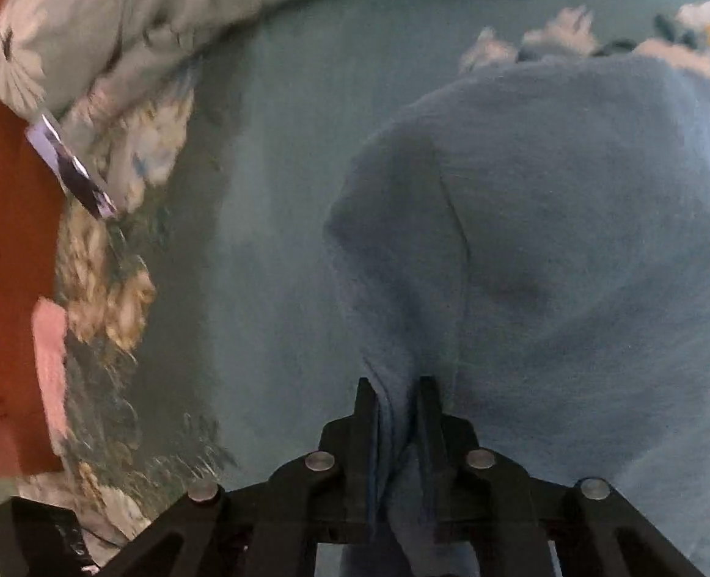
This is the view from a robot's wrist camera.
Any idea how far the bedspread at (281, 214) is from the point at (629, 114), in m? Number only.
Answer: 0.210
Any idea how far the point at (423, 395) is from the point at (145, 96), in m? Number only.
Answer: 0.468
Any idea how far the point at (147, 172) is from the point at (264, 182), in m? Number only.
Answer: 0.198
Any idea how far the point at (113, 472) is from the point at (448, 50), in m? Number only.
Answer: 0.594
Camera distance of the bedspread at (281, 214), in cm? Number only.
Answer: 24.7
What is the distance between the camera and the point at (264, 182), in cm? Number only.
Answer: 25.8
